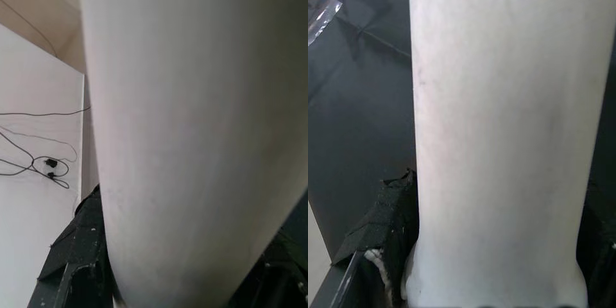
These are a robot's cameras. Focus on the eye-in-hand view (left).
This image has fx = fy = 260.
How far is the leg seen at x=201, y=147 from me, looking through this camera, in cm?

~5.0 cm

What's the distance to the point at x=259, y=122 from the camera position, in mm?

~48 mm

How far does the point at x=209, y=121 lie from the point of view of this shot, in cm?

~4.8 cm

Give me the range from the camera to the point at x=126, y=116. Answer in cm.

~5.0 cm

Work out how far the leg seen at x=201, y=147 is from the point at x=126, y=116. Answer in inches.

~0.6 in

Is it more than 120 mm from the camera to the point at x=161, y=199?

no

